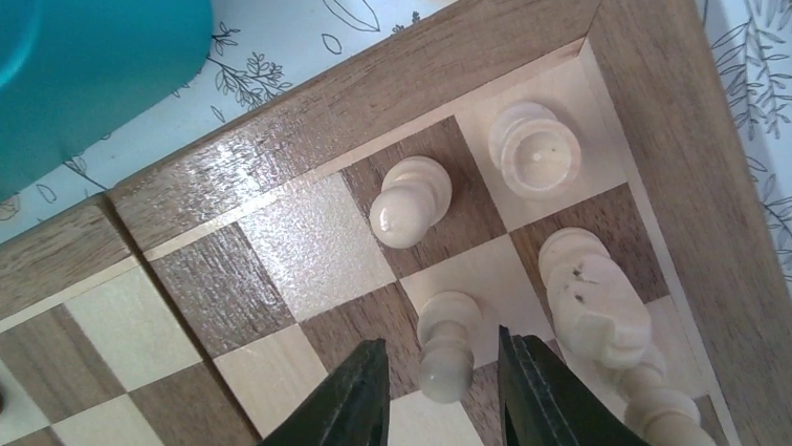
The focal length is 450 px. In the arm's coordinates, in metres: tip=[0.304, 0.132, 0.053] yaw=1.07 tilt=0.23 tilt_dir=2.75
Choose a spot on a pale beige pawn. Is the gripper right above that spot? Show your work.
Pale beige pawn: at (412, 204)
Going straight down, the gripper lands at: (452, 363)
Offset right in the image ≈ -0.007 m
Offset up in the image ≈ 0.036 m
Image right, in the arm's axes = (cos(yaw), sin(yaw)) = (cos(1.07), sin(1.07)) = (0.480, 0.877)
Image up, in the arm's axes = (-sin(yaw), cos(yaw)) = (-0.877, 0.480)
Move = offset right * image right + offset up * image up = -0.007 * (0.480, 0.877) + 0.036 * (-0.877, 0.480) = (-0.035, 0.011) m
Goal = tip + move = (0.304, 0.132) + (-0.035, 0.011) = (0.269, 0.143) m
Distance to move = sqrt((-0.035)^2 + 0.011^2) = 0.037 m
Lined up (within 0.02 m)? 0.037 >= 0.02, so no
